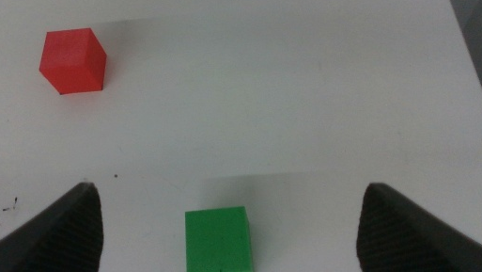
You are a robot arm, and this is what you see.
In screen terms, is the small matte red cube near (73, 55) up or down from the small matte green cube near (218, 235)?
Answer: Up.
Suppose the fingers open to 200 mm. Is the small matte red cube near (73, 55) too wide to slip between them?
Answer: No.
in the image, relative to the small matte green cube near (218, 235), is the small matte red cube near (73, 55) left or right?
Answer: Left.
